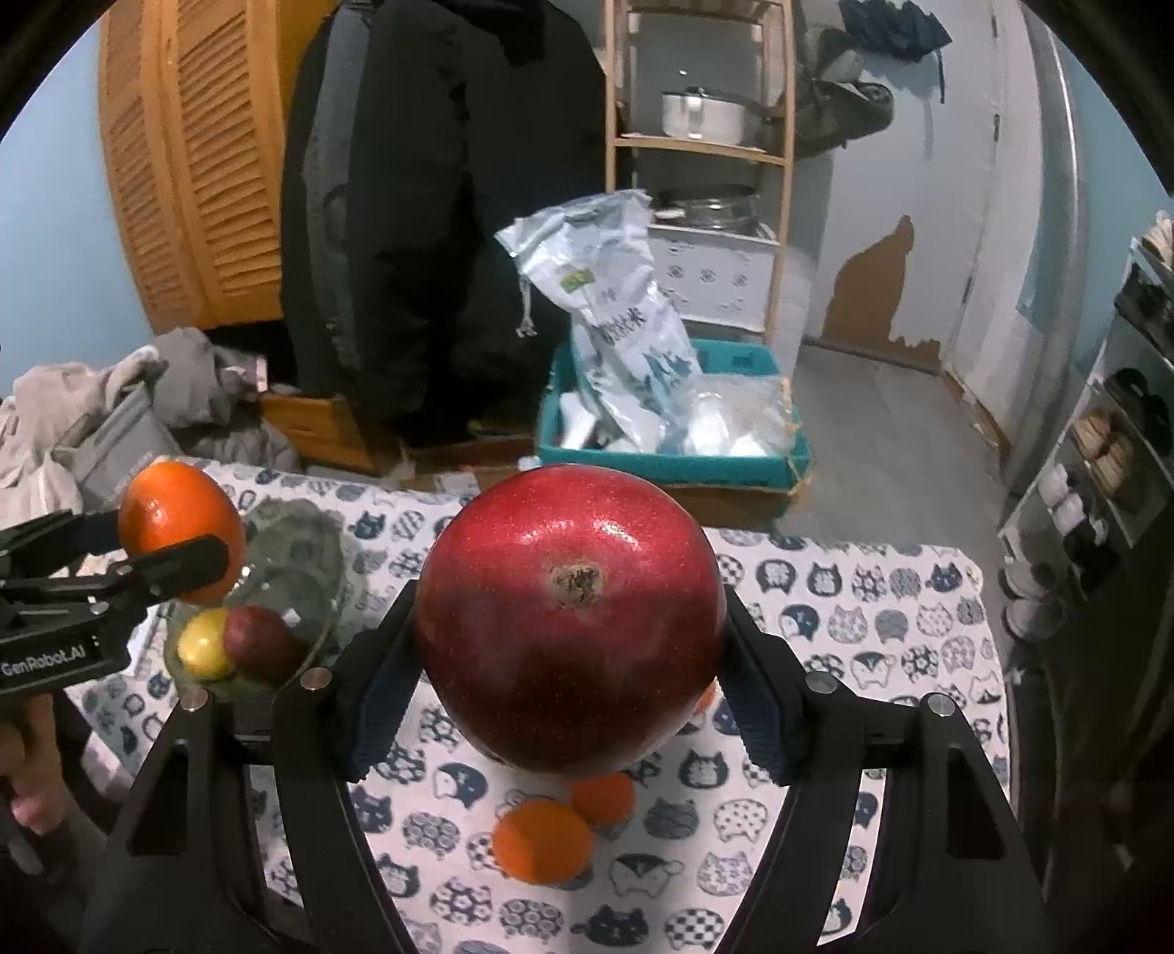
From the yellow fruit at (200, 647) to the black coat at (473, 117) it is 68 cm.
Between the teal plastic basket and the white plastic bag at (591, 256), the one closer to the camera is the white plastic bag.
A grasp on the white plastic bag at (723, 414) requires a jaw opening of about 10 cm.
